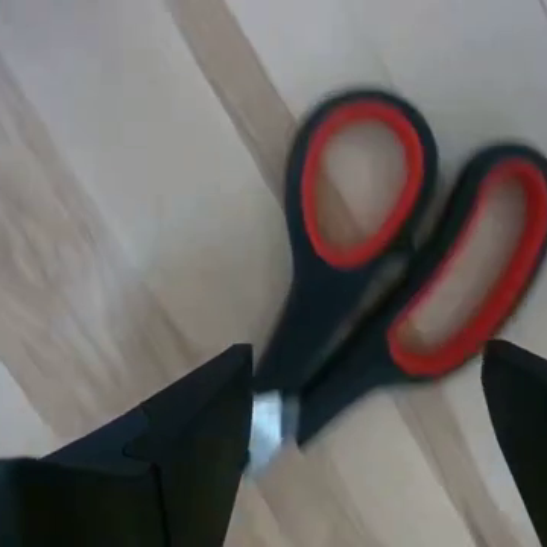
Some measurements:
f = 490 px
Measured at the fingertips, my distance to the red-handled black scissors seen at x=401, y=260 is four centimetres.
